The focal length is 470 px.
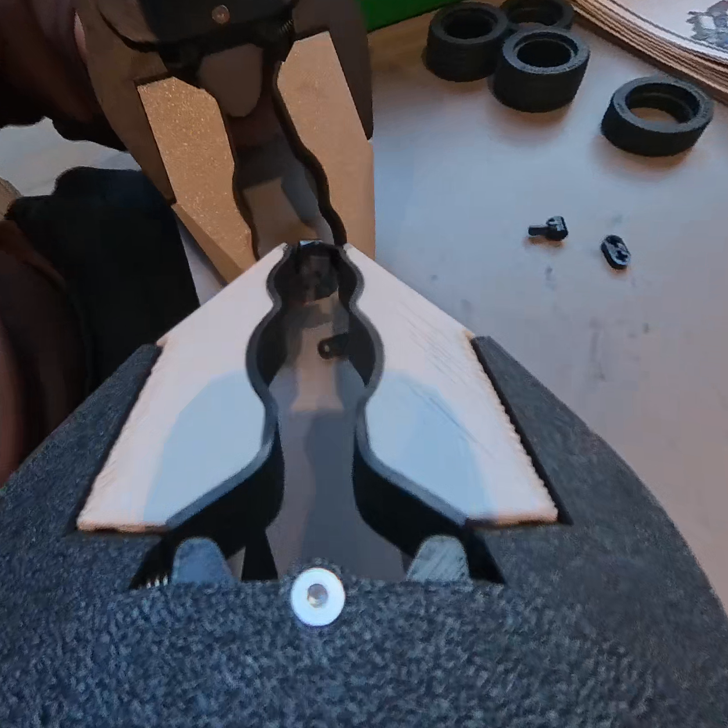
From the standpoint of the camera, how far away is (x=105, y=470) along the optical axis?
2.72 inches

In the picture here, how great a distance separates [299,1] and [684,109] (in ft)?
0.635

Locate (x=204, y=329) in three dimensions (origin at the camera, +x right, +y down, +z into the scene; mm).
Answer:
(-34, -8, 96)

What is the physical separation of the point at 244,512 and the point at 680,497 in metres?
0.153

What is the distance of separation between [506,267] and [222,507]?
6.76 inches

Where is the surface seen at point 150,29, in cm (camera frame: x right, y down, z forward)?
(-7.0, -11.0, 13.3)

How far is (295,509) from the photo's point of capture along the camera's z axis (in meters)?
0.171

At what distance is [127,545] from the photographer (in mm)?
62

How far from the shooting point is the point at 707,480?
0.169 metres

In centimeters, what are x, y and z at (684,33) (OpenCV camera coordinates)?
(16.6, -17.4, 24.0)

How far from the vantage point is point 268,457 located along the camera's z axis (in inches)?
2.89

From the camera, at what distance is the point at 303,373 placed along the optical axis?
19.1 cm

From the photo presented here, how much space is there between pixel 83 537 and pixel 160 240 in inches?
12.96

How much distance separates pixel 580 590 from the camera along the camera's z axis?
0.208 feet

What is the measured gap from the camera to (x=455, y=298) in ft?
0.659

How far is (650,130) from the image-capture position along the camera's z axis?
0.212 metres

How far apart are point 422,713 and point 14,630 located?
0.044 m

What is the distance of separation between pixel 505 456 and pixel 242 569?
0.409ft
